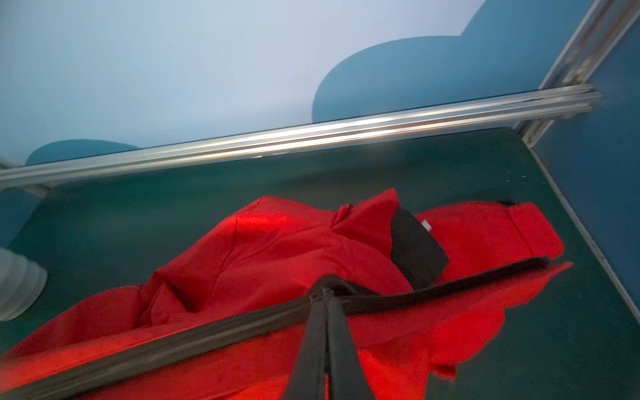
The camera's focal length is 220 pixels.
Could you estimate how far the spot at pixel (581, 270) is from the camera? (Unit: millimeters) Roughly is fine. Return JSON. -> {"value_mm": 308}
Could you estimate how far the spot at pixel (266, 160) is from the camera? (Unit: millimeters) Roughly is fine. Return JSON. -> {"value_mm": 515}
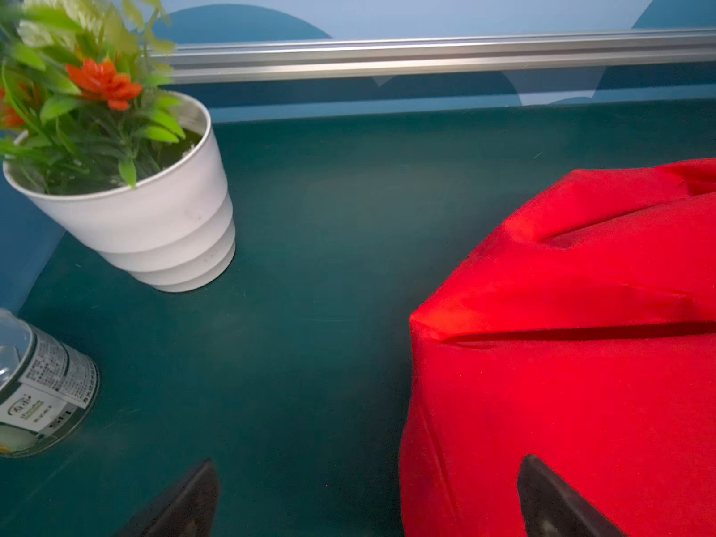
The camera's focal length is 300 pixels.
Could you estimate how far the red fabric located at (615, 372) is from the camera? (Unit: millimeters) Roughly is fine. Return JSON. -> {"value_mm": 176}
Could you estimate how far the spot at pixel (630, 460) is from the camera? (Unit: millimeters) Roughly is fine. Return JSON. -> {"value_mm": 153}
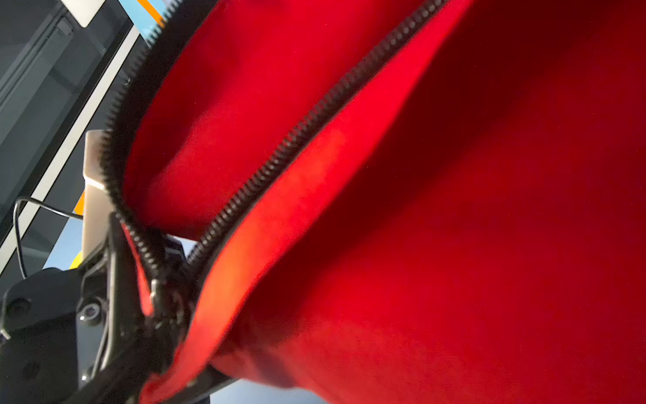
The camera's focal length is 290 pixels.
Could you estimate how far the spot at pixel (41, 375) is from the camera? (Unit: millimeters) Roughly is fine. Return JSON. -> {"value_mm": 110}
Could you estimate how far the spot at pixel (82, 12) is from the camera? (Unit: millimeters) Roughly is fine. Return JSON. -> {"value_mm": 1640}
